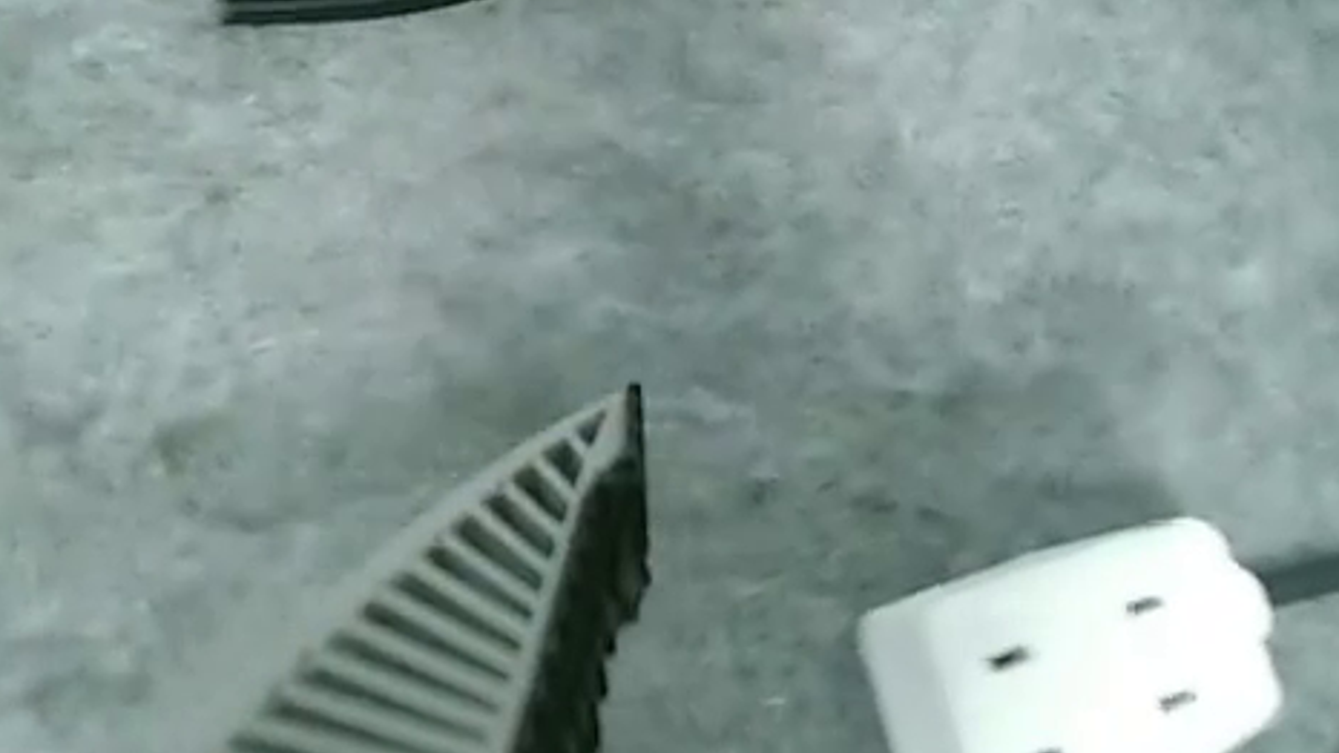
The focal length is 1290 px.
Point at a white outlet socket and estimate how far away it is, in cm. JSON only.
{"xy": [1070, 673], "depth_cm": 15.8}
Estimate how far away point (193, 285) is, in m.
0.165
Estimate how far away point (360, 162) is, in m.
0.176
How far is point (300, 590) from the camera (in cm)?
15.7
